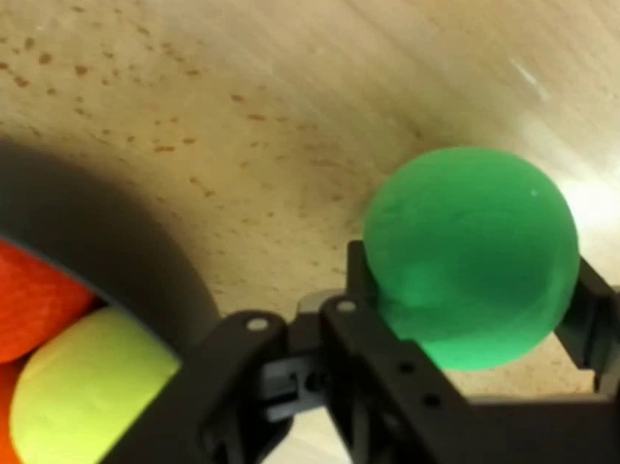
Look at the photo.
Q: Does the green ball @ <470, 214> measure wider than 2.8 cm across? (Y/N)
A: Y
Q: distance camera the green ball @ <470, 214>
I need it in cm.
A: 13.0 cm
